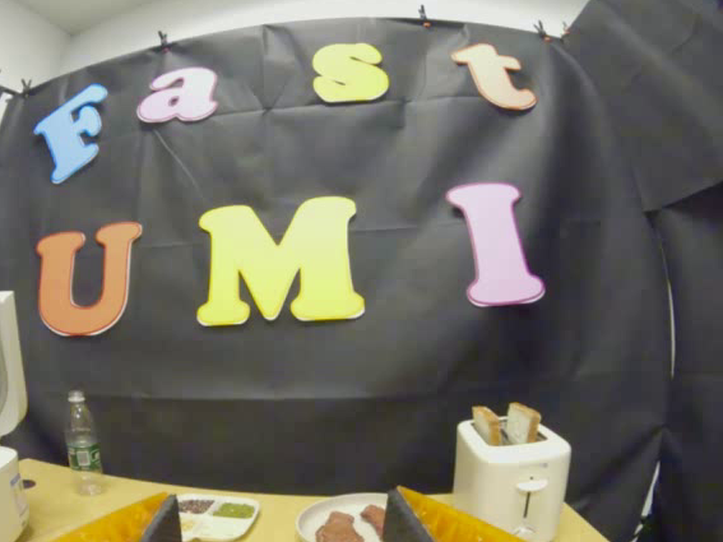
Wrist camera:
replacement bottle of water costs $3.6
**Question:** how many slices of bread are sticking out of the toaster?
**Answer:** two

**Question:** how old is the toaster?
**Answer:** Can't tell the toaster's age from a photo.

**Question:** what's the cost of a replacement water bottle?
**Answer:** $3.6

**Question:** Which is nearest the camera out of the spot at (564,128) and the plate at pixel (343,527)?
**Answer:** plate at pixel (343,527)

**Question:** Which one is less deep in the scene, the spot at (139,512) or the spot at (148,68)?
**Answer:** spot at (139,512)

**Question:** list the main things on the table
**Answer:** plastic bottle, divided dish, plate with brown food, white toaster with bread

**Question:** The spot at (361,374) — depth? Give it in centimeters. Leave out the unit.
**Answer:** 79.0

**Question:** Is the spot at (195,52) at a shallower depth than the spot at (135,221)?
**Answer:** No.

